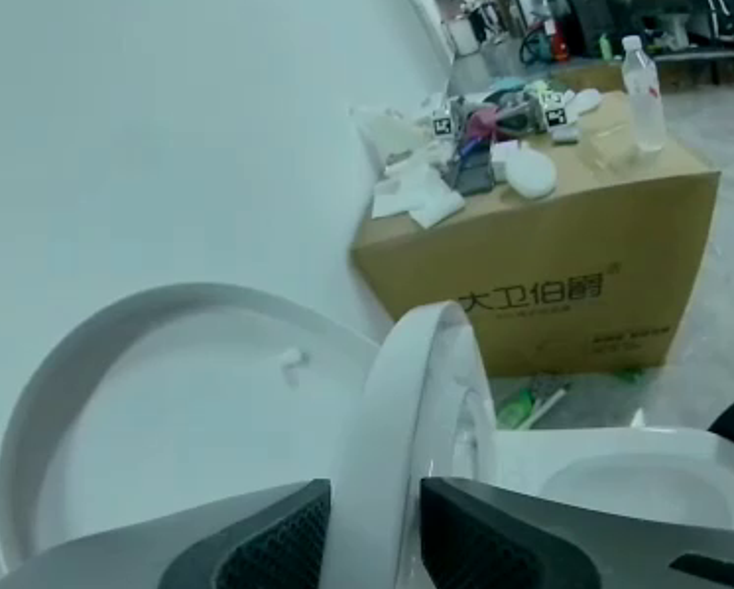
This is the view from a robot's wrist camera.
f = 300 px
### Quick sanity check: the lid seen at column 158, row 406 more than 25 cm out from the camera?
no

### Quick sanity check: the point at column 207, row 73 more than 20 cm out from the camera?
yes

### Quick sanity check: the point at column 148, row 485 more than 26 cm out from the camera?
no

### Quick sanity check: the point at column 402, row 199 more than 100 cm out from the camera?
no

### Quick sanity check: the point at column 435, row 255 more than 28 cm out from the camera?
yes

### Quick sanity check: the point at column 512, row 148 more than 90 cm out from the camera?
no

